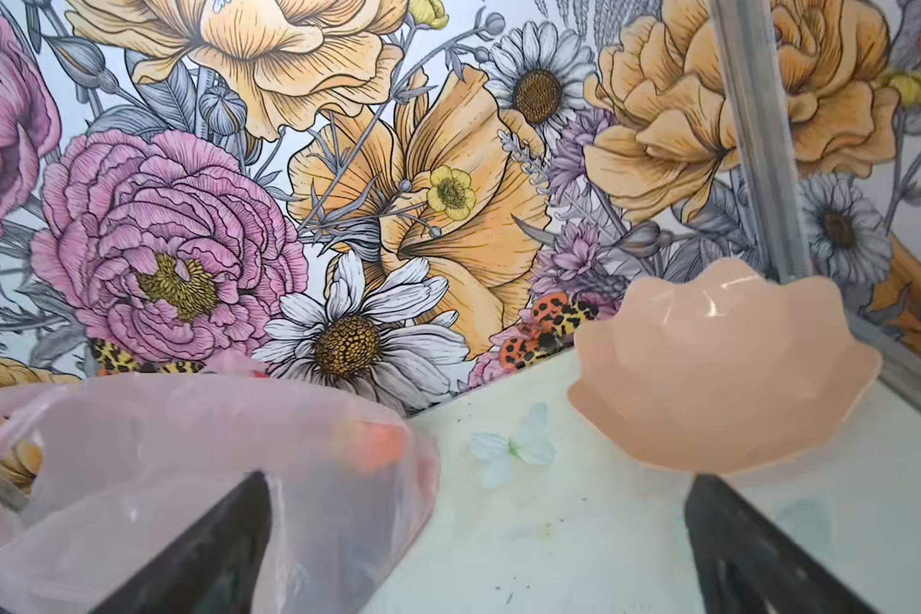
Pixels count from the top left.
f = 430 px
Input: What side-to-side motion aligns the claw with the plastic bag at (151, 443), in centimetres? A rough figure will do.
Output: Left 26 centimetres
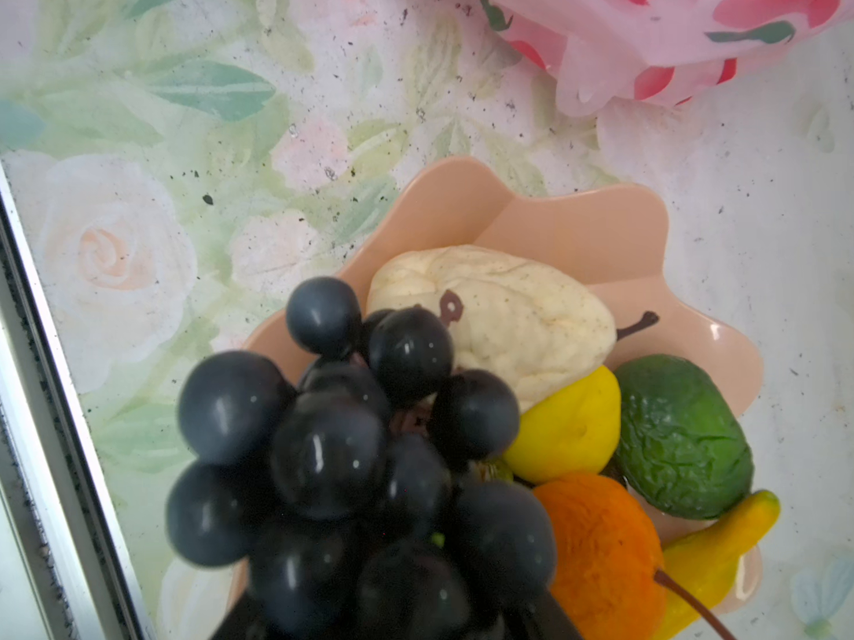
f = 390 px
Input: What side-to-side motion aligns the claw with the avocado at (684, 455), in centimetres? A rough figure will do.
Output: Right 12 centimetres
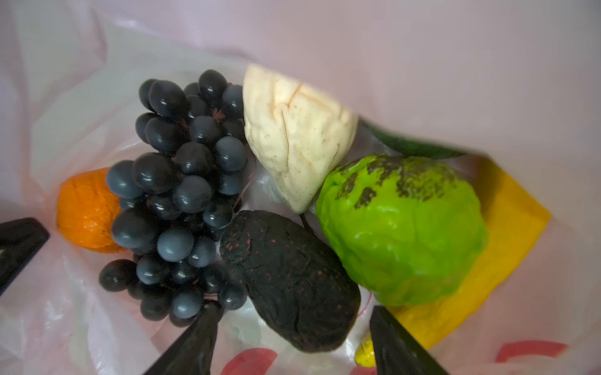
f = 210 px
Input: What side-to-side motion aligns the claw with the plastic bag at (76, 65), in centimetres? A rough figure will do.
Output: Left 19 centimetres
